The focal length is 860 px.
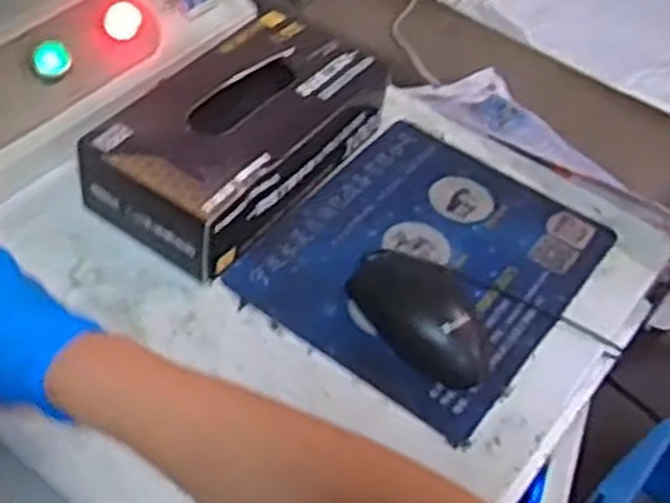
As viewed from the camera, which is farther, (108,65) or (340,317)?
(108,65)

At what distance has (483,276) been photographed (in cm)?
62.8

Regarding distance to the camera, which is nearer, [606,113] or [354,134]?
[354,134]

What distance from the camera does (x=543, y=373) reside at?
58.1 centimetres

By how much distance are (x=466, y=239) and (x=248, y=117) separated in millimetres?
186

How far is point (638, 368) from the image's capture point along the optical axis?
1.025 meters

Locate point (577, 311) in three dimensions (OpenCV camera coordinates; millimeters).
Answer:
(166, 42, 615)

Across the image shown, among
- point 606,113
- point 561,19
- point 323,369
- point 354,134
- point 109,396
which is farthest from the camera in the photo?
point 561,19

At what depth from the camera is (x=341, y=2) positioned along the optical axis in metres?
1.074

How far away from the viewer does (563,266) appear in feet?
2.111

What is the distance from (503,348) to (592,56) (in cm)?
106.8

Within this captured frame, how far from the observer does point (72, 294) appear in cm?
57.0

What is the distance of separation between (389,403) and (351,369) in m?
0.036

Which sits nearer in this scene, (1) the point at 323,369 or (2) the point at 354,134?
(1) the point at 323,369

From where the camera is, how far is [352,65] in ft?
2.200

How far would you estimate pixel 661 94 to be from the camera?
52.59 inches

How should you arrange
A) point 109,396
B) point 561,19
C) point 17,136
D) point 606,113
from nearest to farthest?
point 109,396
point 17,136
point 606,113
point 561,19

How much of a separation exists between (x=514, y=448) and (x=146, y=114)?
0.330m

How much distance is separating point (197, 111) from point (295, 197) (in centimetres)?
9.4

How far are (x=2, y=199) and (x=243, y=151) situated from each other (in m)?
0.175

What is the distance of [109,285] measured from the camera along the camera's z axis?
1.912 feet

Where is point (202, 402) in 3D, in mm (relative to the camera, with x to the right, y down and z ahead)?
(-63, 71, 400)

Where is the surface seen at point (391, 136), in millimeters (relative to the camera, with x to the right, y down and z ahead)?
(45, -94, 716)
